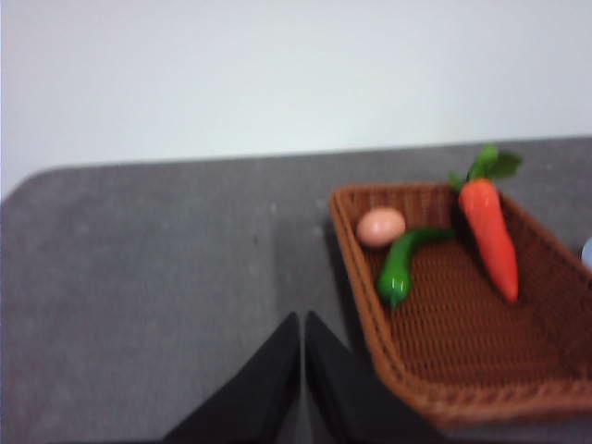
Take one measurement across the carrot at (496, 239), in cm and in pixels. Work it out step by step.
True span ≈ 3.1 cm
Endpoints: (478, 245), (509, 235)
Span in the image = √((509 − 478)² + (245 − 235)²) = 33 px
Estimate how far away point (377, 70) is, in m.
0.732
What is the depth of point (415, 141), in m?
0.813
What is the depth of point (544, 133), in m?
0.847
